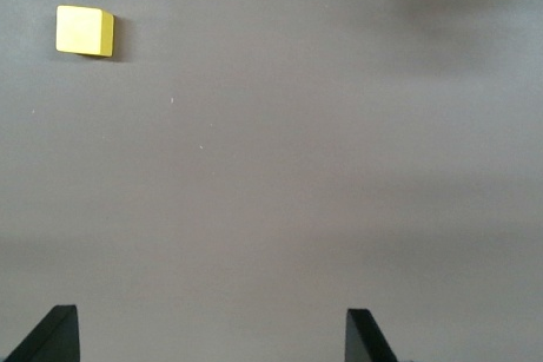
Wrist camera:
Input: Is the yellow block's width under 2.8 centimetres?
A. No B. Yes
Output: A
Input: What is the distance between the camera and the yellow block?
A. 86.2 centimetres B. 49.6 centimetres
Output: B
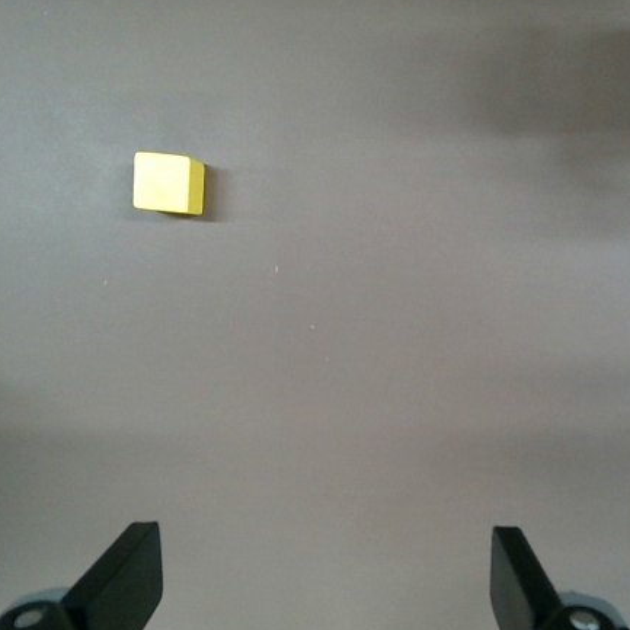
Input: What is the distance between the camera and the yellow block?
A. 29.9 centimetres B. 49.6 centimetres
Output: B
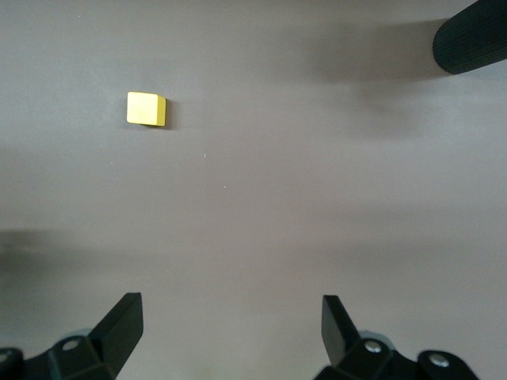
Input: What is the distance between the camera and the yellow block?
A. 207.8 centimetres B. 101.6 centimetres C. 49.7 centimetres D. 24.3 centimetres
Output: C
